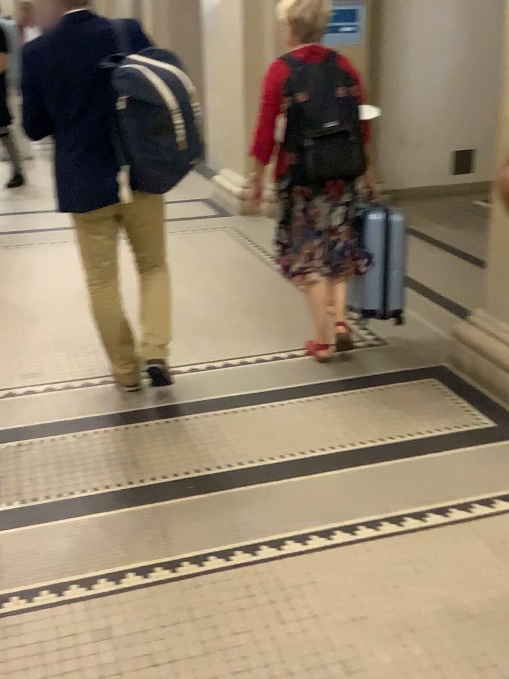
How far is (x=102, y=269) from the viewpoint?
11.4 ft

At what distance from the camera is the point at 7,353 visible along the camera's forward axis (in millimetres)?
4022

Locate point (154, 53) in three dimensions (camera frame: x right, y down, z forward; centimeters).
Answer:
(-36, -104, 306)

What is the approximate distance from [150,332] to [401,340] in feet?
4.18

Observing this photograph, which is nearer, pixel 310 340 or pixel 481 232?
pixel 310 340

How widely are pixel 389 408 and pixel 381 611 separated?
1262 mm

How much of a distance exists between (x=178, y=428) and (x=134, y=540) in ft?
2.45

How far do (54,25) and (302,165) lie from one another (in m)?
1.09

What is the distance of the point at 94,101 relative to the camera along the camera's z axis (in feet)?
10.2

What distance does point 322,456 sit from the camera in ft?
10.1

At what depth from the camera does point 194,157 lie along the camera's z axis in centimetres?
319

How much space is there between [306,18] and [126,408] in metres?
1.76

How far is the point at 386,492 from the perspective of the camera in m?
2.84

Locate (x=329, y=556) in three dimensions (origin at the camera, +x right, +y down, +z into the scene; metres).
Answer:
(0.22, 0.64, 2.52)

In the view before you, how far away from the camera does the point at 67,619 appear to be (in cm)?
228

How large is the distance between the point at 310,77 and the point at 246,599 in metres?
2.08

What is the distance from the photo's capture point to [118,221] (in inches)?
134

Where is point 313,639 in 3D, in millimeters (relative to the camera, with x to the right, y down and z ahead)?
(152, 764, 2190)

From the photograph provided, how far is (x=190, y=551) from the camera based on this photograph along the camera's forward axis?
101 inches
